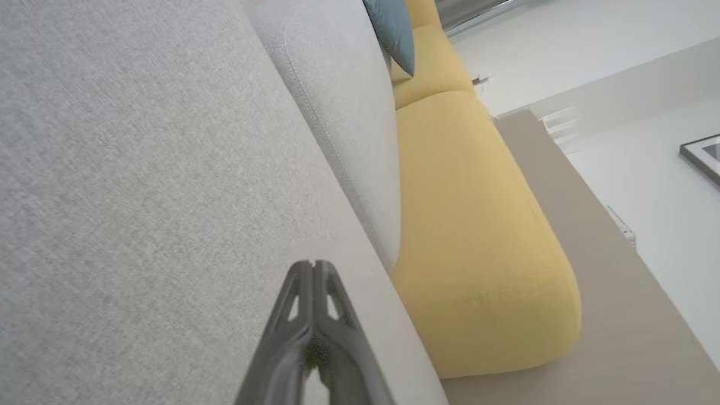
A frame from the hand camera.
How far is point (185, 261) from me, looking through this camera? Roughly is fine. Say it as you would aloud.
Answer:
eighteen centimetres
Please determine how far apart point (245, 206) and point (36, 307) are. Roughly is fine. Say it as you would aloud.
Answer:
fourteen centimetres
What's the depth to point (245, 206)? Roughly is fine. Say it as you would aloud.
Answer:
twenty-four centimetres
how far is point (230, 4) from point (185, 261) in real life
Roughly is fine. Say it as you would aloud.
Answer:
twenty-seven centimetres
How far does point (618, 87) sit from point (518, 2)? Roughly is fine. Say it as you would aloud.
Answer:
one hundred eighty-nine centimetres
